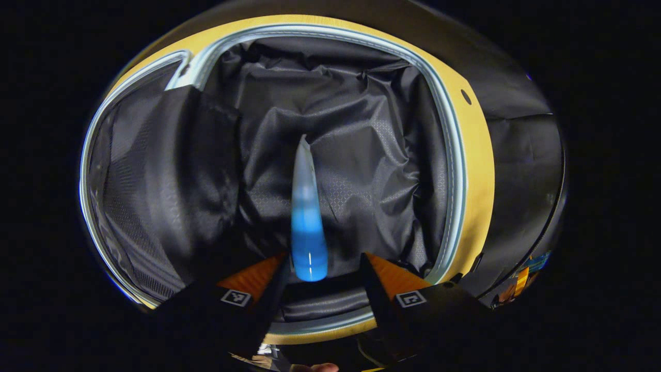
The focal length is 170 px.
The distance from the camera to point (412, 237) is 6.7 inches.
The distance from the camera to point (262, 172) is 5.1 inches.
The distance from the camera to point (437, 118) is 4.9 inches.
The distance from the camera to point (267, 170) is 5.2 inches.
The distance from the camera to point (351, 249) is 6.1 inches.
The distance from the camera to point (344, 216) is 6.0 inches.
